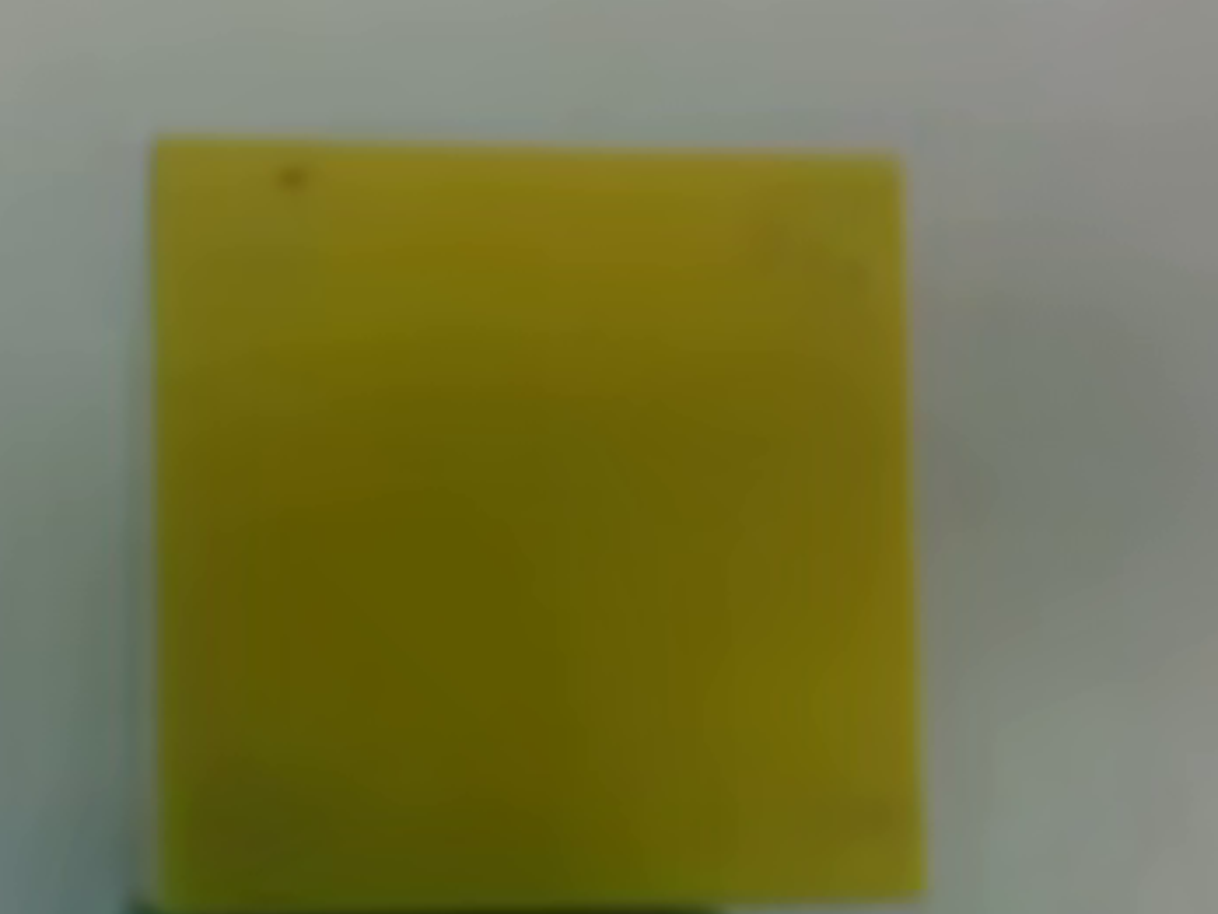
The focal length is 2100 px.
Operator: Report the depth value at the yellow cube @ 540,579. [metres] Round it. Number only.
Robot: 0.11
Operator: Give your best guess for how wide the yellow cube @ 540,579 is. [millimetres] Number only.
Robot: 38
